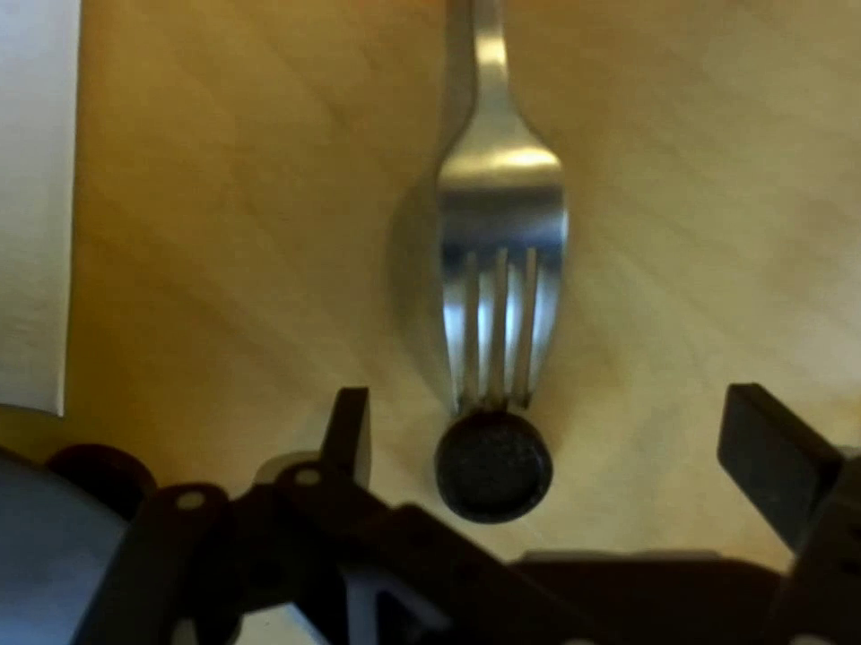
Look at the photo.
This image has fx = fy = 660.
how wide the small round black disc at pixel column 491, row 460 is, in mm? I'd put it at 30 millimetres.
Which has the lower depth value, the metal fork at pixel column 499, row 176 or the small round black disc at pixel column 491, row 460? Should be the metal fork.
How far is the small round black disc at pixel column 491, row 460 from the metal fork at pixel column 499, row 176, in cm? Estimated: 7.5 centimetres.
